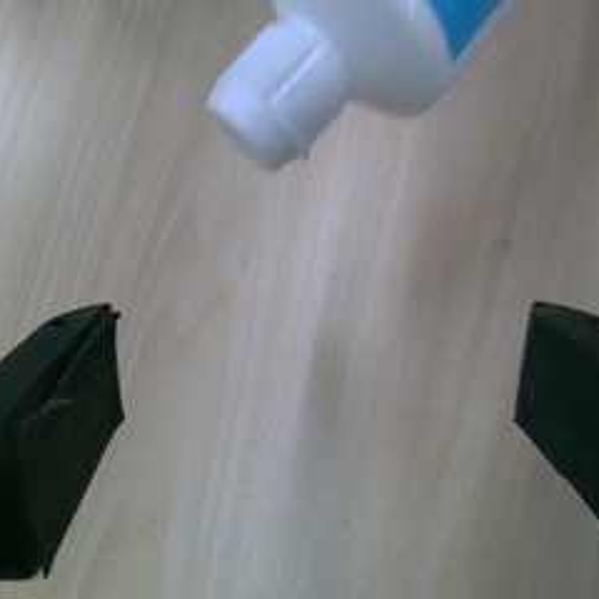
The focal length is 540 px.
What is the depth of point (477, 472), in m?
0.17
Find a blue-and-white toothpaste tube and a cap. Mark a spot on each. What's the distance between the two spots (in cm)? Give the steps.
Blue-and-white toothpaste tube: pixel (378, 53), depth: about 7.6 cm
Cap: pixel (283, 91), depth: about 7.8 cm
Offset across the image: about 1.4 cm
Depth offset = 7.8 - 7.6 = 0.2 cm
Straight-line distance = sqrt(offset across the image^2 + depth offset^2) = sqrt(1.4^2 + 0.2^2) = 1.4 cm
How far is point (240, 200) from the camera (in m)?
0.20
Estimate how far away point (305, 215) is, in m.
0.19
